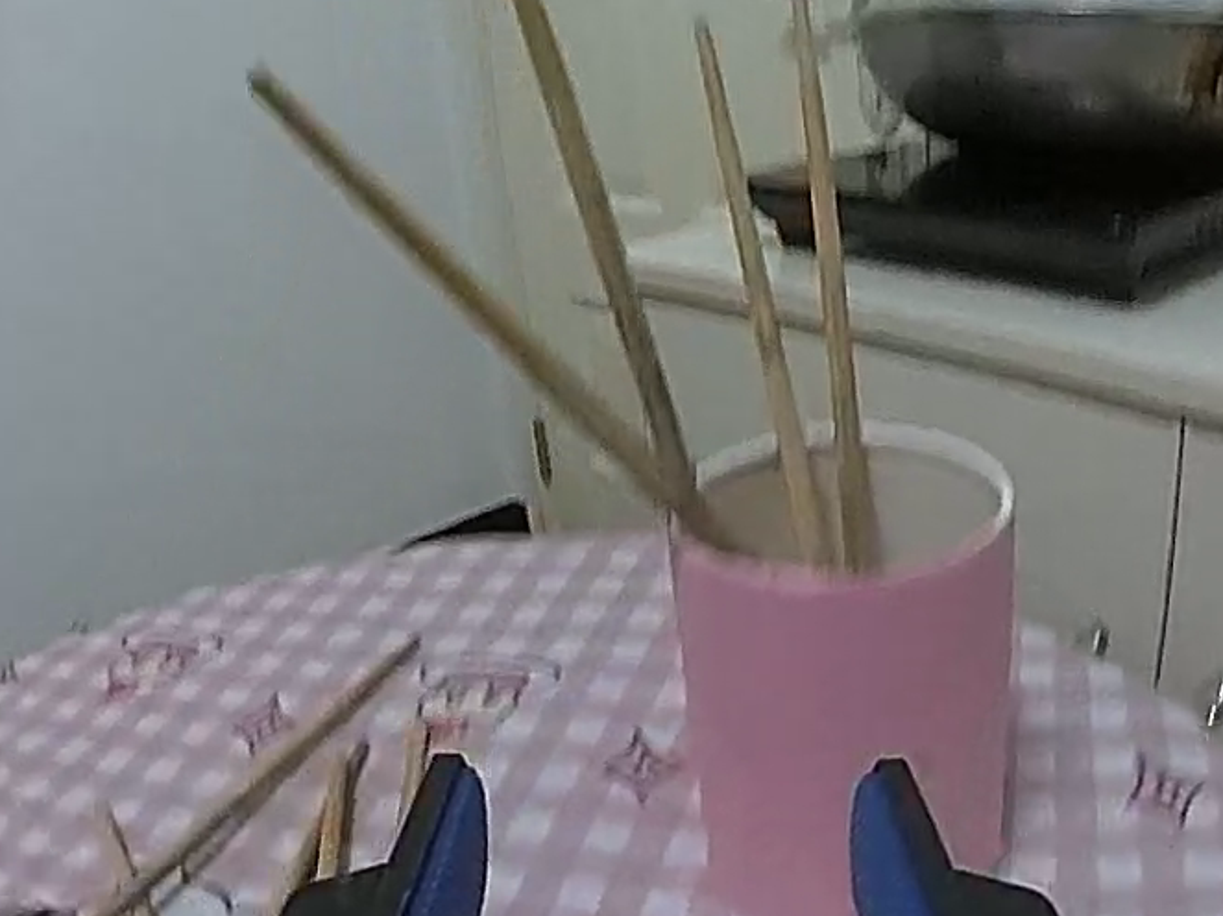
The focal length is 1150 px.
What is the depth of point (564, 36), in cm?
146.9
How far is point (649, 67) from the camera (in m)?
1.357
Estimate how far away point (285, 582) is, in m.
0.495
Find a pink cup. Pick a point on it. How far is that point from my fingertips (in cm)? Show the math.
Where the fingertips would meet: pixel (670, 820), depth ≈ 12.9 cm
Pink cup: pixel (815, 671), depth ≈ 23.5 cm
Forward = object depth − fingertip depth = 23.5 − 12.9 = 10.6 cm
Right of the fingertips ≈ 3.1 cm
Down from the fingertips ≈ -0.2 cm
Total distance = √(forward² + right² + down²) = √(10.6² + 3.1² + (-0.2)²) = 11.0 cm
